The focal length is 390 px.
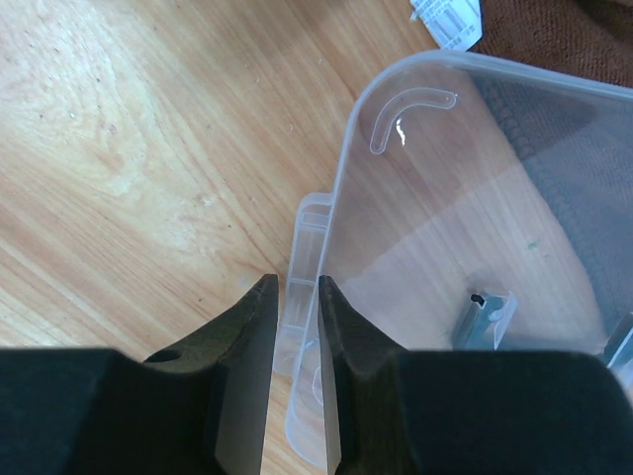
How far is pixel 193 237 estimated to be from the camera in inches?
5.82

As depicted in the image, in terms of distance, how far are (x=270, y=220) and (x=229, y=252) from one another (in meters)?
0.021

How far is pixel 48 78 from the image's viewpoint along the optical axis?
123mm

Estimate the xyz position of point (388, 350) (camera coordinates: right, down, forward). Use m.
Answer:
(0.015, 0.024, 0.079)

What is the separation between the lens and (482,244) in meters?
0.161

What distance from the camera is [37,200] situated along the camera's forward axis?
13.7cm

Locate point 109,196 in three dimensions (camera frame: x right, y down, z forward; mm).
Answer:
(-74, -14, 139)

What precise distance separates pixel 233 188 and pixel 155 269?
0.151 feet

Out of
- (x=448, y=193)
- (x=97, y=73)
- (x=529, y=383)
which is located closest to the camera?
(x=529, y=383)

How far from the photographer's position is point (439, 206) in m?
0.153

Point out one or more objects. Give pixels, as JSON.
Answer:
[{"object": "clear lid", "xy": [476, 198]}]

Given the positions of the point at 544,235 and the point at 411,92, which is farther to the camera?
the point at 544,235

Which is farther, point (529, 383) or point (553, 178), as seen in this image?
point (553, 178)

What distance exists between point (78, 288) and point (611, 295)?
23.3 cm

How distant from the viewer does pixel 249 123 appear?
134mm

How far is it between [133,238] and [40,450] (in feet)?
0.415

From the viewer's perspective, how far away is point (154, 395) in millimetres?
45

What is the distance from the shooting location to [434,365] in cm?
3.4
